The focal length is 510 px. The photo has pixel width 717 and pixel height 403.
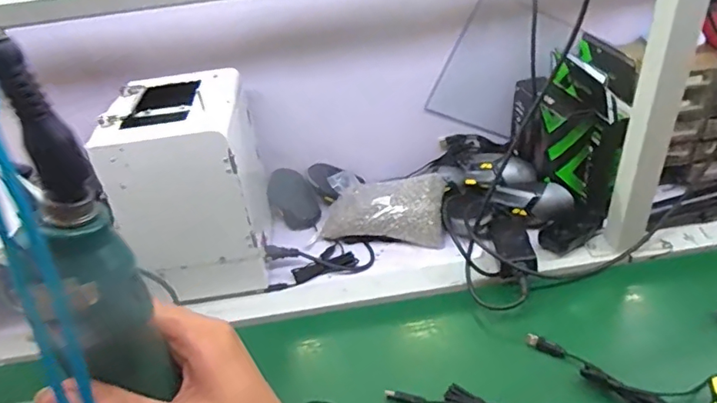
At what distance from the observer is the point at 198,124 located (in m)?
0.649

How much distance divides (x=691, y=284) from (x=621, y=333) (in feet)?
0.431

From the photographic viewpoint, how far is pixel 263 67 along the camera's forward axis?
2.790 ft

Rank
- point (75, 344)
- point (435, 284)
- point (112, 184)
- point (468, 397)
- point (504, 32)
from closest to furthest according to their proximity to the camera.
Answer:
point (75, 344) < point (468, 397) < point (112, 184) < point (435, 284) < point (504, 32)

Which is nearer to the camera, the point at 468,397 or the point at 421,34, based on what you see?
the point at 468,397

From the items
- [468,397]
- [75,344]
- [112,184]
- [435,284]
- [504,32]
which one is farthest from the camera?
[504,32]

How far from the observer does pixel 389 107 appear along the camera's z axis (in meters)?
0.920

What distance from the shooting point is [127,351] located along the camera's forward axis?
0.230 metres

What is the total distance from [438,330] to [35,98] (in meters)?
0.606

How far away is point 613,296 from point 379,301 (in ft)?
1.094

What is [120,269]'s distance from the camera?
8.38 inches

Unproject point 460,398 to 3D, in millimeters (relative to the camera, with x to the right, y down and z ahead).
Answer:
(118, 228, 594)

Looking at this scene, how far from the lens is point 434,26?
842 mm

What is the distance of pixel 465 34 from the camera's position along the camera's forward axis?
2.783 feet

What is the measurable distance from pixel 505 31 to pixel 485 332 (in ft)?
1.586

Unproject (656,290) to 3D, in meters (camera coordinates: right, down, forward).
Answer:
(0.422, 0.126, 0.726)

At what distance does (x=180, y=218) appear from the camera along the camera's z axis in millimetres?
709

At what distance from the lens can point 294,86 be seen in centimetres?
88.0

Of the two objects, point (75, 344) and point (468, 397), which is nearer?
point (75, 344)

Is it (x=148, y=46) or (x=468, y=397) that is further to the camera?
(x=148, y=46)

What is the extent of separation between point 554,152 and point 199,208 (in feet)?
1.764

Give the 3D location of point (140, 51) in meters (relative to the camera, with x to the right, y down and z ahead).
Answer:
(-0.354, -0.243, 0.833)

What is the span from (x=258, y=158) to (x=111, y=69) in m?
0.280
